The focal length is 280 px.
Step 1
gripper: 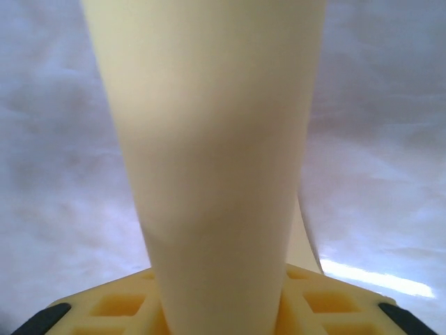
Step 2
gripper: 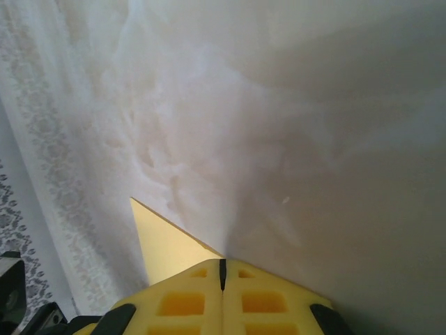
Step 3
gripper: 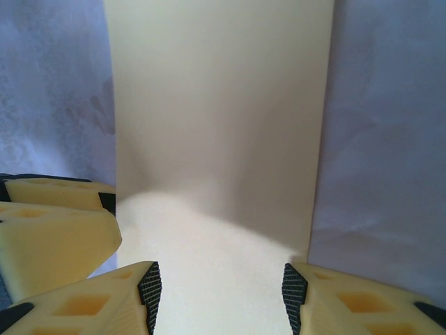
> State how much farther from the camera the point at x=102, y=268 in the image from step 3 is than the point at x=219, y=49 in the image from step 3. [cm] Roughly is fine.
12
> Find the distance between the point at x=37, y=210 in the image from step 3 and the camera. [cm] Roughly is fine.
10
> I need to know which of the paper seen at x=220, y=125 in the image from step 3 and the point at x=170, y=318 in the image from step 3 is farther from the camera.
point at x=170, y=318 in the image from step 3
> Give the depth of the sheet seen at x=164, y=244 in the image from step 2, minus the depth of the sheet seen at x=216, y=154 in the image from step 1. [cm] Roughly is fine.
8
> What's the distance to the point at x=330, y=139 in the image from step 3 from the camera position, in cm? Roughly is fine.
7
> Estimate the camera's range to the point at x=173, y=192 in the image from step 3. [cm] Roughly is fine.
12
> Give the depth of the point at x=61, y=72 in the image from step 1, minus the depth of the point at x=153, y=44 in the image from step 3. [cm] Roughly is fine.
12
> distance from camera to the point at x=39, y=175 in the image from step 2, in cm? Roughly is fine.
42
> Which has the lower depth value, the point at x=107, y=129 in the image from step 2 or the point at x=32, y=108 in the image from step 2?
point at x=107, y=129 in the image from step 2
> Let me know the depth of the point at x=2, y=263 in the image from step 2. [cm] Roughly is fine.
15
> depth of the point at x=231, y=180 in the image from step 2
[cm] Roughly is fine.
8
